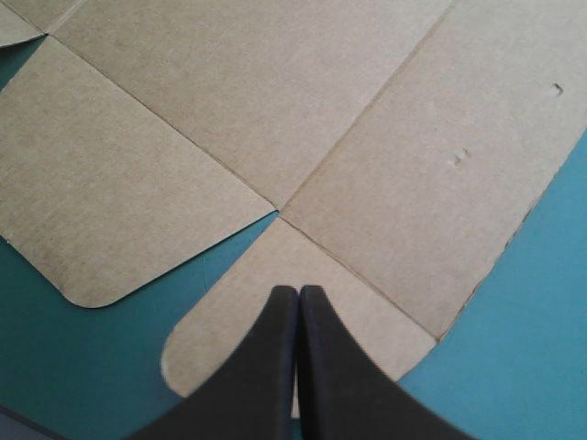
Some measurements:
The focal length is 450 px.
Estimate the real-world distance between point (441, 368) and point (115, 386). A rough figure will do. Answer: 15 cm
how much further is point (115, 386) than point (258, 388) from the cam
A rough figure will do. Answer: 13 cm
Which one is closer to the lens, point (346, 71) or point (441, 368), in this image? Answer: point (441, 368)
